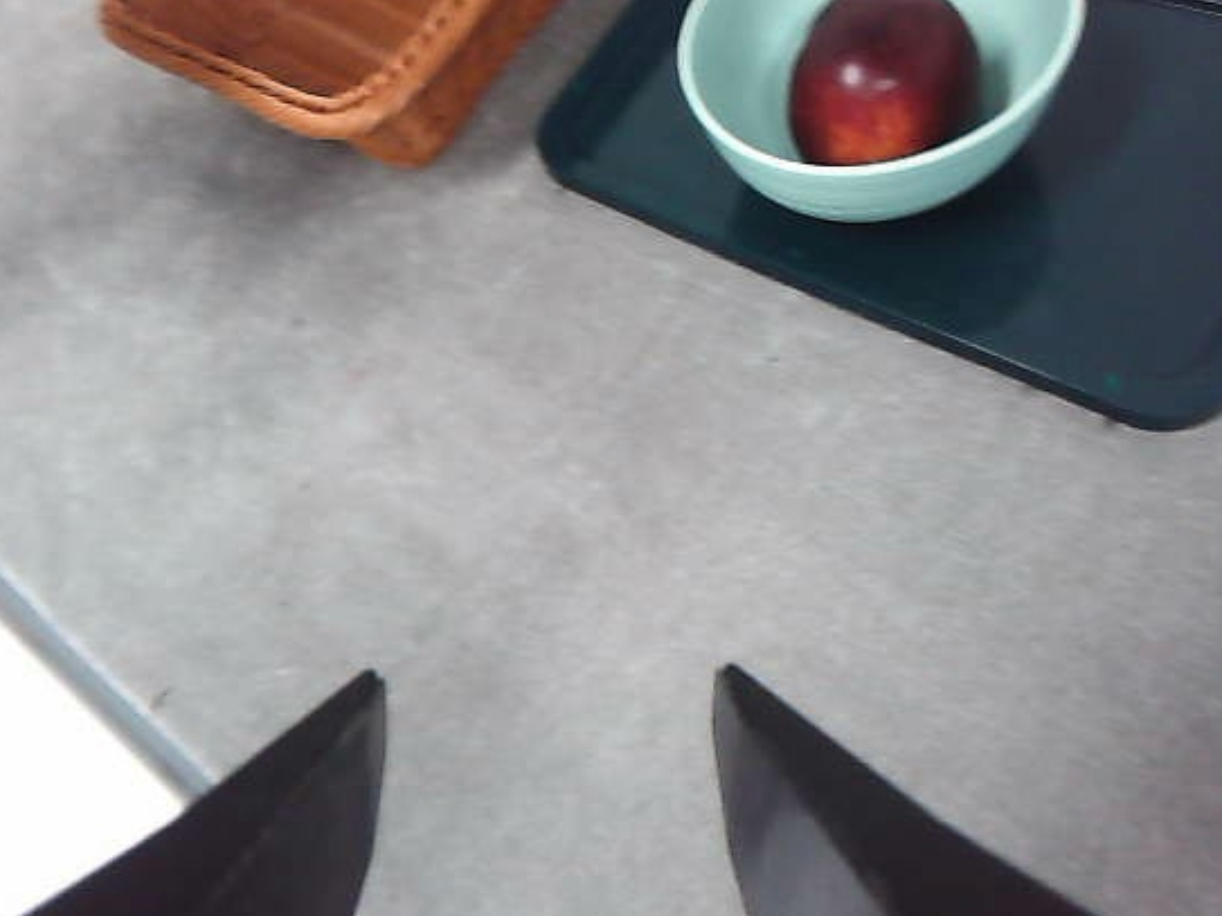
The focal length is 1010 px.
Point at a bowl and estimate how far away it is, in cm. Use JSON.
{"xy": [752, 95], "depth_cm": 36.5}
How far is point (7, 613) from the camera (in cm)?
41.0
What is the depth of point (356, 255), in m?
0.428
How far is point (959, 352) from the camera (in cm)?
32.6
